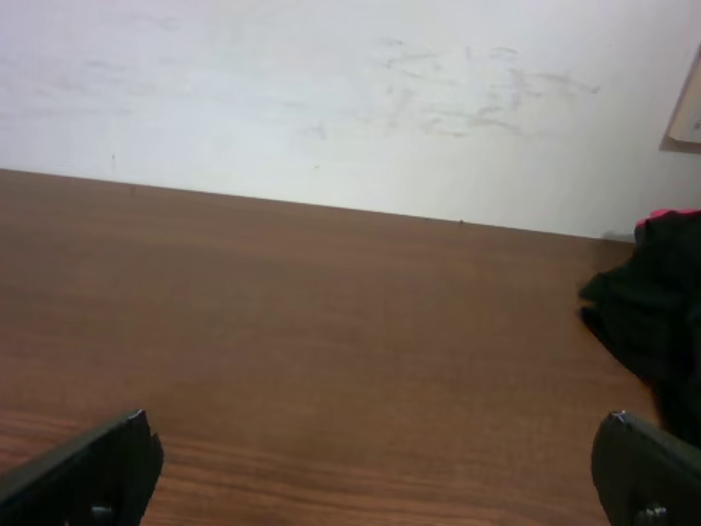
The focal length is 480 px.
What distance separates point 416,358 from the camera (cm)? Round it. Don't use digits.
thirty-eight centimetres

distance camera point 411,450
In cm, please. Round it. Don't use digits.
thirty centimetres

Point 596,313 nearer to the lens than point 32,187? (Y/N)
Y

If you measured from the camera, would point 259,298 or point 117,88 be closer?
point 259,298

